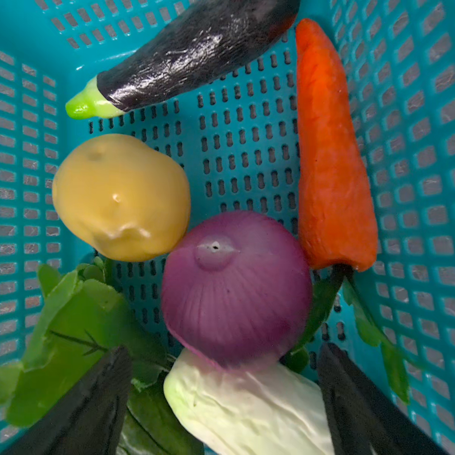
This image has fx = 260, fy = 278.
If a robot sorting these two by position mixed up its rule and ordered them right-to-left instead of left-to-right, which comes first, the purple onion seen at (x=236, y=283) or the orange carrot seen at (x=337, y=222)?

the orange carrot

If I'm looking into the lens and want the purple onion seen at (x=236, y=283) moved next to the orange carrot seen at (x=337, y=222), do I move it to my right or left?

left

